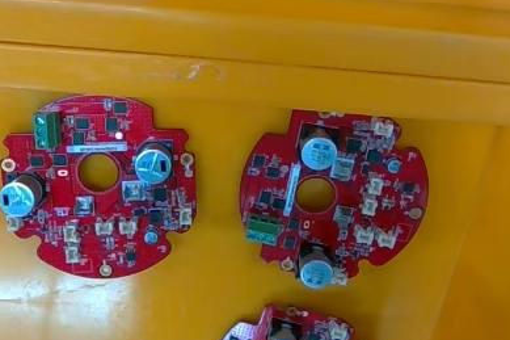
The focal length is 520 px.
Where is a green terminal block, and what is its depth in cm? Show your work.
Position in the image: (46, 131)
Edge pixels: (47, 113), (47, 148)
Span in pixels = 148 - 113 = 35 px
True span ≈ 1.6 cm
Distance = focal length * true span / span in pixels = 520 * 1.6 / 35 = 23.8 cm
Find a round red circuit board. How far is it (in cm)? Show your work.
Position in the image: (131, 225)
Edge pixels: (3, 187), (194, 187)
Span in pixels = 194 - 3 = 191 px
True span ≈ 8.7 cm
Distance = focal length * true span / span in pixels = 520 * 8.7 / 191 = 23.7 cm
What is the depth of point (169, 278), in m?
0.279
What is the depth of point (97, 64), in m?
0.168
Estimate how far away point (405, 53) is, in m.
0.171
